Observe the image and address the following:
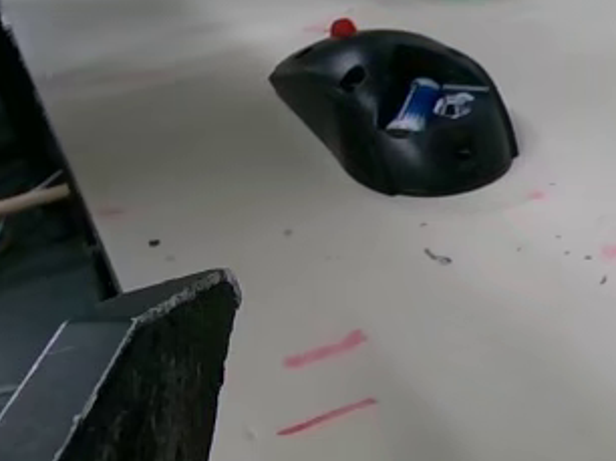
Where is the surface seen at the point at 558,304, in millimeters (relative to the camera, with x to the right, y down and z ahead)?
(67, 20, 203)

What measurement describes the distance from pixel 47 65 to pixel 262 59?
97mm

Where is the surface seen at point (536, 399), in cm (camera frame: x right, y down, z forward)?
(5.3, 3.9, 17.7)

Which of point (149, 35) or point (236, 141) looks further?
point (149, 35)

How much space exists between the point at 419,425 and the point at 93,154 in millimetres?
177

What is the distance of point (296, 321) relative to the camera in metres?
0.21

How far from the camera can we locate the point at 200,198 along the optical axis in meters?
0.27

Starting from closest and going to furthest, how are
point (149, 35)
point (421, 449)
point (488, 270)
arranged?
point (421, 449), point (488, 270), point (149, 35)

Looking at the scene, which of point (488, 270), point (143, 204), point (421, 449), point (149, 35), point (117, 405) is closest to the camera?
point (117, 405)

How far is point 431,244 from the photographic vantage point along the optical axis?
0.23 metres

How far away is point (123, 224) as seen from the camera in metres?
0.26

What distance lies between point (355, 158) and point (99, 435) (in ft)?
0.67

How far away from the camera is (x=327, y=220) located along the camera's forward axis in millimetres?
253

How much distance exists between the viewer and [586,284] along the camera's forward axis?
0.681 ft

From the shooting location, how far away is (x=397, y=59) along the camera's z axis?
0.27 meters

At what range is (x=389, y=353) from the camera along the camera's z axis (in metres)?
0.20

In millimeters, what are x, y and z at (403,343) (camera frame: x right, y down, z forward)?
(25, 29, 201)

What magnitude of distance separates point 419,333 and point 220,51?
21.1cm

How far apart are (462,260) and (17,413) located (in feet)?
0.56

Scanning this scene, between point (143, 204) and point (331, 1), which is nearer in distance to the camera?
point (143, 204)

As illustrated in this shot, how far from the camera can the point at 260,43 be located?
374 mm

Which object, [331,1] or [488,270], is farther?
[331,1]

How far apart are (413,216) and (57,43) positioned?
229 millimetres
